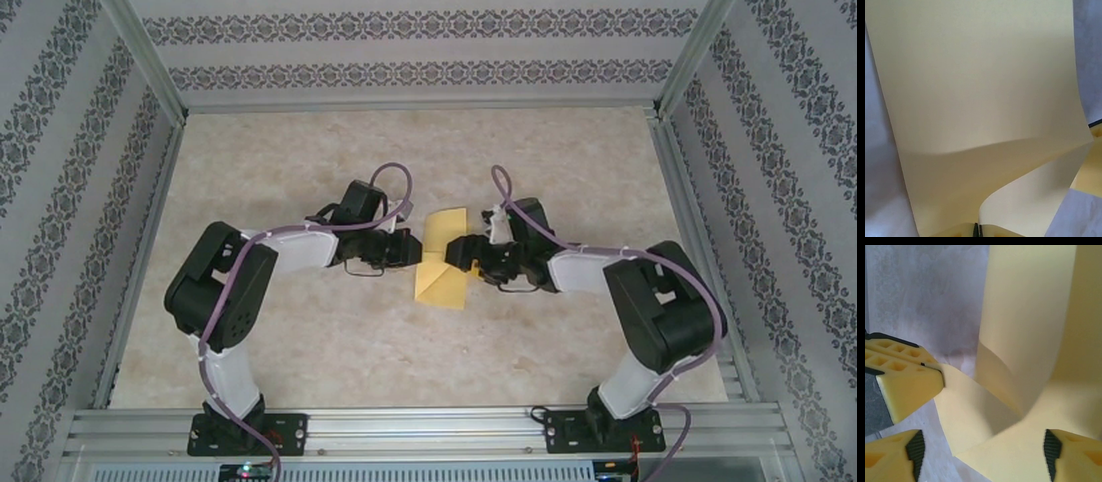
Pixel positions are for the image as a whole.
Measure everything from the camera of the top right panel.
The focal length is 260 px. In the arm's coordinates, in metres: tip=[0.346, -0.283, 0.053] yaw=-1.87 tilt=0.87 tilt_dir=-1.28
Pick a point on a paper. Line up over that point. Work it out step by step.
Paper: at (967, 82)
Going straight down, the gripper lands at: (926, 216)
Offset right in the image ≈ 0.021 m
Offset up in the image ≈ 0.064 m
Image right, in the arm's axes = (cos(yaw), sin(yaw)) = (cos(-1.87), sin(-1.87)) = (-0.295, -0.956)
Image up, in the arm's axes = (-sin(yaw), cos(yaw)) = (0.956, -0.295)
Move = offset right · image right + offset up · image up = 0.021 · (-0.295, -0.956) + 0.064 · (0.956, -0.295) = (0.055, -0.039) m
Target = tip + move = (0.346, -0.283) + (0.055, -0.039) = (0.401, -0.322) m
Distance to move = √(0.055² + (-0.039)²) = 0.067 m
Lined up before moving (within 0.02 m)? 0.067 ≥ 0.02, so no
